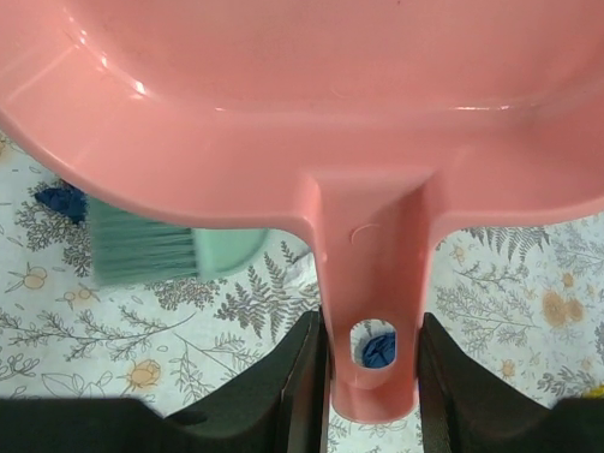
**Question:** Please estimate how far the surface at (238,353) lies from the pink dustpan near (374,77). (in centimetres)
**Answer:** About 31.8 cm, straight-line.

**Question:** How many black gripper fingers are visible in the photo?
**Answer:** Two black gripper fingers are visible.

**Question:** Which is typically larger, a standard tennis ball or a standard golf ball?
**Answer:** A standard tennis ball is typically larger than a standard golf ball.

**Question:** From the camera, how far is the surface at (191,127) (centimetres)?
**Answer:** Roughly 12.4 cm from the viewpoint.

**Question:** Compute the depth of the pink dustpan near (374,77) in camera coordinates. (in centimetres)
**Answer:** Somewhere near 11.7 cm.

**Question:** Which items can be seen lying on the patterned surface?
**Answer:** Green brush, crumpled blue pieces, crumpled white piece, partly visible yellow item

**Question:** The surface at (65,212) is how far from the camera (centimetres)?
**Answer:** It's roughly 37.7 cm from the lens.

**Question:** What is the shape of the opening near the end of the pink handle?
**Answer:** The opening is a rectangle with rounded corners.

